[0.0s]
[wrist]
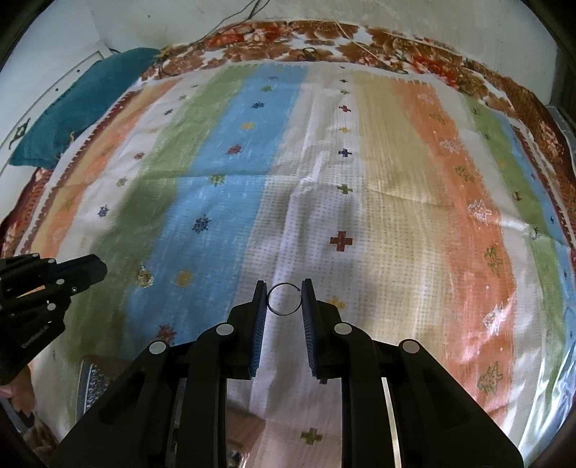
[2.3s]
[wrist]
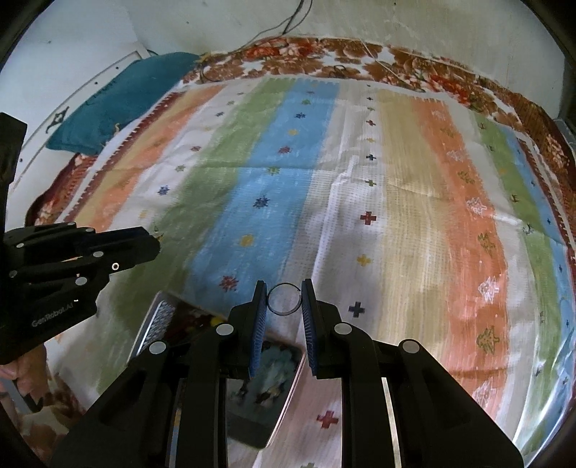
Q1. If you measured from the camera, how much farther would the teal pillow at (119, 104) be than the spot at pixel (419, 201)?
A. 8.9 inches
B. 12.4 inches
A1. A

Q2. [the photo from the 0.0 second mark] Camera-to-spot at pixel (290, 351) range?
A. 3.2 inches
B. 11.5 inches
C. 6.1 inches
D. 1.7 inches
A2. C

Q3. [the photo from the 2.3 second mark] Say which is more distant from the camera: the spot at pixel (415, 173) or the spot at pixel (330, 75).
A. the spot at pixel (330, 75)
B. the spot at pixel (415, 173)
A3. A

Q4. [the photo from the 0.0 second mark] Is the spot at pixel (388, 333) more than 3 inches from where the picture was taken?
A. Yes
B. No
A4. A

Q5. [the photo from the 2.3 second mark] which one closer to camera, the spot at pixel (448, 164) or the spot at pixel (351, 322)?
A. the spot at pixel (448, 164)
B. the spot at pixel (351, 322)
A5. B

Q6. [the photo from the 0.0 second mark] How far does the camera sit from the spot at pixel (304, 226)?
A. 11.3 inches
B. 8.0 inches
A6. B

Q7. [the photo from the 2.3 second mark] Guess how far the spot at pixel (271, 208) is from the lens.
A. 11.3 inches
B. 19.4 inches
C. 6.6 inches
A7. A

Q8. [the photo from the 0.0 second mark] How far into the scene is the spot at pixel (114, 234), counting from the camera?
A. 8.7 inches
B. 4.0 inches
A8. A

